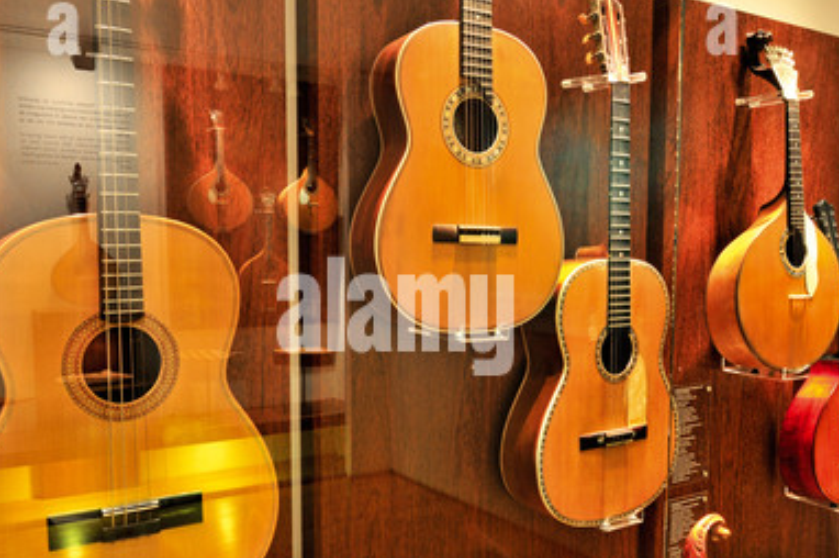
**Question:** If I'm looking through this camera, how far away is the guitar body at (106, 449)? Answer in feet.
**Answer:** Approximately 4 feet.

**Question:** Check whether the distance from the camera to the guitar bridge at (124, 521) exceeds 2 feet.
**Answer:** Yes.

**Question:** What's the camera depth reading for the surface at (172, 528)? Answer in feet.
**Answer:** Approximately 5 feet.

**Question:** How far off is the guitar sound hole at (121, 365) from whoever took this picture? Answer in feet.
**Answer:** Approximately 4 feet.

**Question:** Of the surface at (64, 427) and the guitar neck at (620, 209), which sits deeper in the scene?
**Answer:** The guitar neck at (620, 209).

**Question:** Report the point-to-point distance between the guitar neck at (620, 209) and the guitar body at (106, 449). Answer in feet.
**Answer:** Approximately 3 feet.

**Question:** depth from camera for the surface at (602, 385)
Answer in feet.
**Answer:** Approximately 6 feet.

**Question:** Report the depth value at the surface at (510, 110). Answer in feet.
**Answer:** Approximately 5 feet.

